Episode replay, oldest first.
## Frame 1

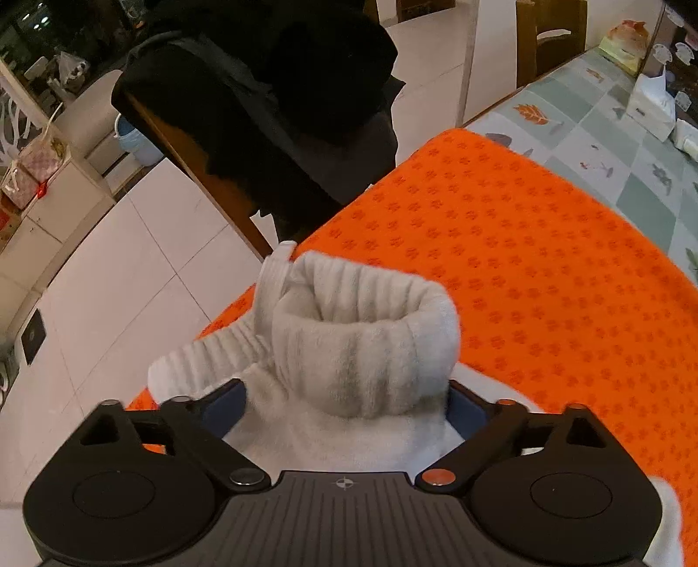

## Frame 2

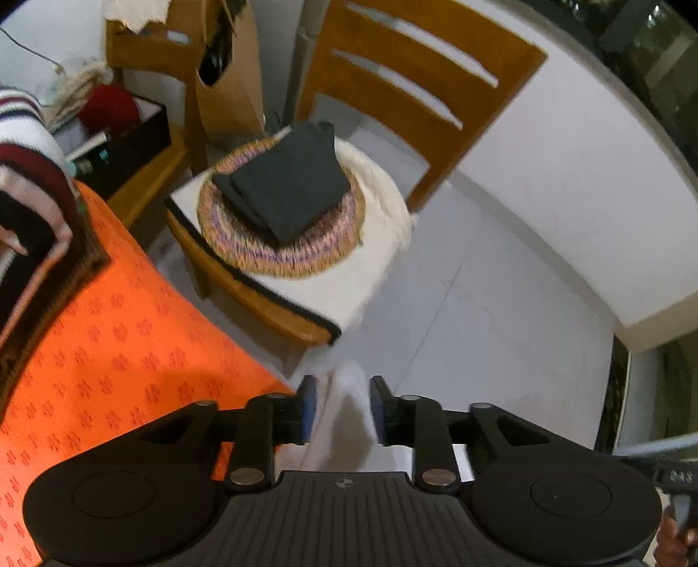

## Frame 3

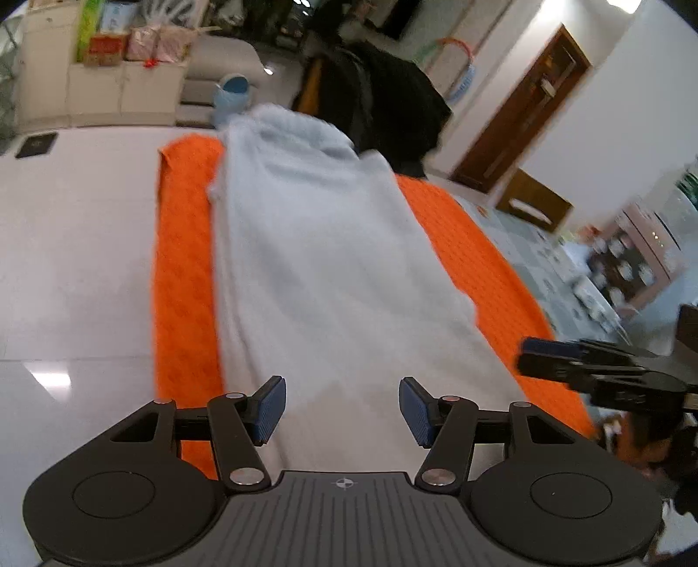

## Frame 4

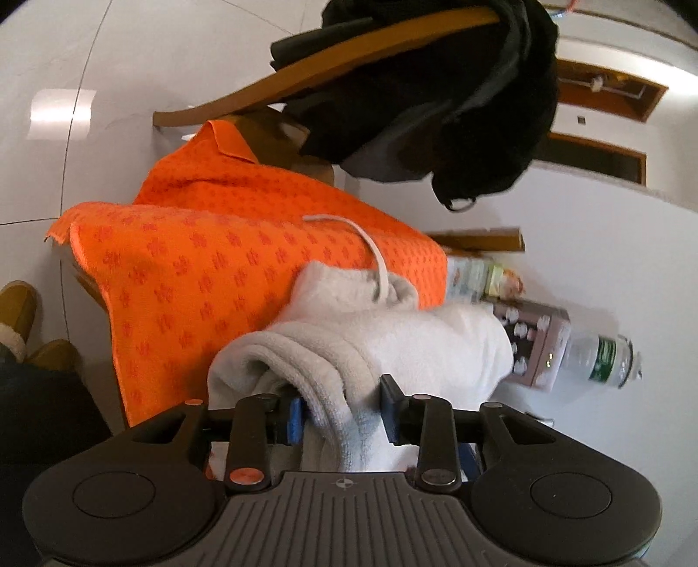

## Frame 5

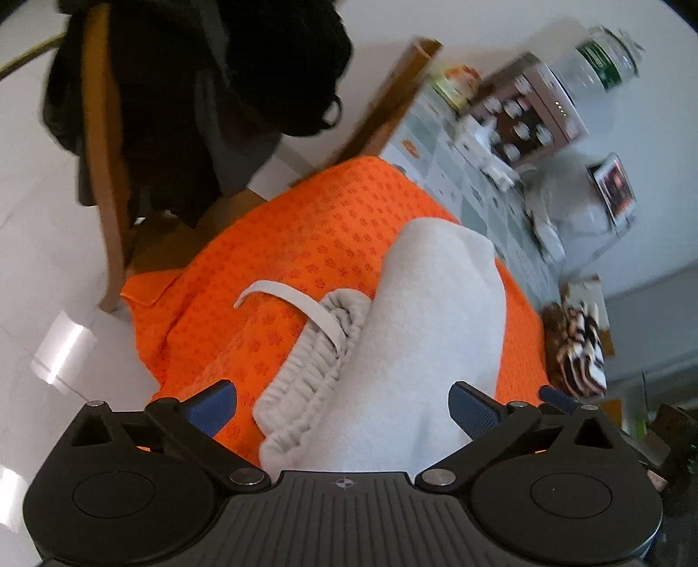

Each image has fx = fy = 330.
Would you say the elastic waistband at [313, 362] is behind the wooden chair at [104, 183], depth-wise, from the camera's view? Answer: nope
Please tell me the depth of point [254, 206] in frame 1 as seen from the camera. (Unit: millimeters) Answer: 557 millimetres
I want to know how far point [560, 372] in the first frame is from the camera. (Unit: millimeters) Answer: 229 millimetres
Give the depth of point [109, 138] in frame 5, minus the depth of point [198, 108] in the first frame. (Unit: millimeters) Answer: -104 millimetres
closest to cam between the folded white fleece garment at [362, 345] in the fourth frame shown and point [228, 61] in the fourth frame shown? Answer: the folded white fleece garment at [362, 345] in the fourth frame shown
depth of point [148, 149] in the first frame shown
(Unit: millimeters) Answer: 1496 millimetres
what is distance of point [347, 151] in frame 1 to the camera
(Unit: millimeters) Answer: 475 millimetres
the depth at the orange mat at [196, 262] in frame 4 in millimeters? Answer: 169 millimetres
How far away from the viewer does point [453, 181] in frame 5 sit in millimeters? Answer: 626 millimetres
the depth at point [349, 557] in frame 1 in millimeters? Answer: 41 millimetres
